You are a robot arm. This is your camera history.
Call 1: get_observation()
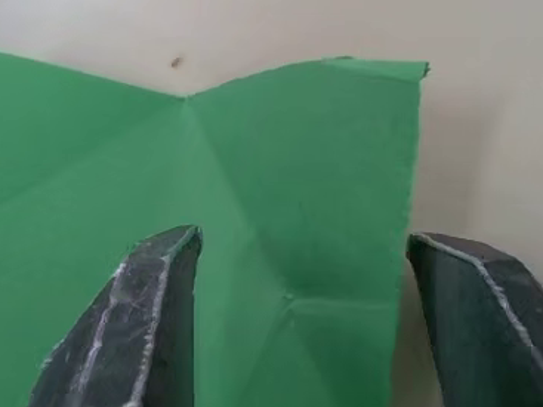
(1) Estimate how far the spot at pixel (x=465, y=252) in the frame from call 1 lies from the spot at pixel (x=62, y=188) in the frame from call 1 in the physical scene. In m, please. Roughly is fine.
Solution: 0.10
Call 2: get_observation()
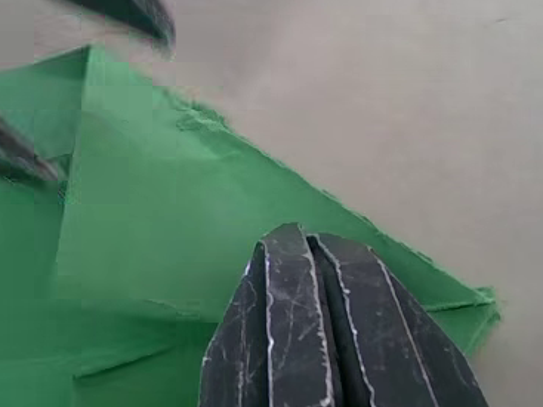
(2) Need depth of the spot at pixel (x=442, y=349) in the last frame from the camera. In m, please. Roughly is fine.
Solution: 0.07
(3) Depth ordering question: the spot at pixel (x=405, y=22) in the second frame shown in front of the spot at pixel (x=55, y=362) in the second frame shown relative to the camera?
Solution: No.
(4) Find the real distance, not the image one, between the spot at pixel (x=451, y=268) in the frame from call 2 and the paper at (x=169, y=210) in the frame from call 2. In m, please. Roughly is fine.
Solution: 0.05
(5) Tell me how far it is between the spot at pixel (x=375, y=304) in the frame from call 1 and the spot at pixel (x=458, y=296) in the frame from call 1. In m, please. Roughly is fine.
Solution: 0.02
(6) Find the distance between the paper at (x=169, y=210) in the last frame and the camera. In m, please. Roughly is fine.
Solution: 0.11
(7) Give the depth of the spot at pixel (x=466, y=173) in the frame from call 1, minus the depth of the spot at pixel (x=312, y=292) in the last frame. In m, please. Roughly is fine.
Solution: 0.05
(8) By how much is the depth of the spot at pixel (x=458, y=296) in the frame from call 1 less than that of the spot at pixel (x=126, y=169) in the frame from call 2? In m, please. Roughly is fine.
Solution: 0.04
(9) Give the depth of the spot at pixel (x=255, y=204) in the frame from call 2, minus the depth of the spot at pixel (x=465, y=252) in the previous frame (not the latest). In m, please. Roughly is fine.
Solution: 0.03
